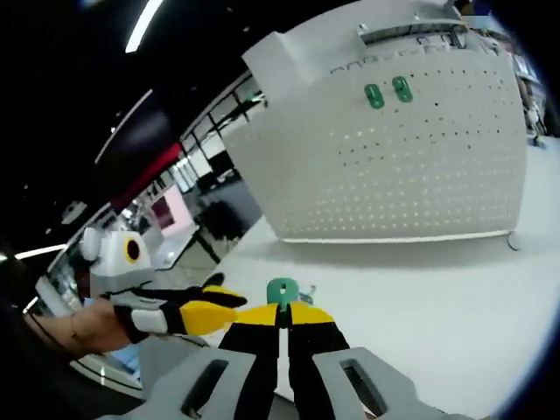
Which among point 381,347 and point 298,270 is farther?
point 298,270

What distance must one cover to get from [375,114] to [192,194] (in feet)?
17.77

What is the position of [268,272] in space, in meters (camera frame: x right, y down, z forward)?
(-0.043, 0.157, 0.507)

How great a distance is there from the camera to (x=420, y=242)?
1.089 ft

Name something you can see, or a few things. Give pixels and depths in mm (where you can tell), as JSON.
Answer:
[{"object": "white tabletop", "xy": [455, 297]}, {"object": "perforated mounting plate", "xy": [394, 166], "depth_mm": 286}]

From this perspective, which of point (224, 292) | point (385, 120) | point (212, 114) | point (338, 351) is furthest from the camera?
point (212, 114)

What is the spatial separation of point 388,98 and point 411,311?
0.36m

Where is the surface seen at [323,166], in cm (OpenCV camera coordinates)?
(8.2, -10.4, 36.8)

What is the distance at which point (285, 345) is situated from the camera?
0.964ft

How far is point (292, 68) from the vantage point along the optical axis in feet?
6.63

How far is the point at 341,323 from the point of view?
0.28m

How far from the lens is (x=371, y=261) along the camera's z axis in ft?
1.22

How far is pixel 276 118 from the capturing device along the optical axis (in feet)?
1.14

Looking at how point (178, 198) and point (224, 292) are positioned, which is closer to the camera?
point (224, 292)

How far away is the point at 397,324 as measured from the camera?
0.746ft

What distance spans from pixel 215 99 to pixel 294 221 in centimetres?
440.6

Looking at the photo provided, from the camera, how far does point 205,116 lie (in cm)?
406.6

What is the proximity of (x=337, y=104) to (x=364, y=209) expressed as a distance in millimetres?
226
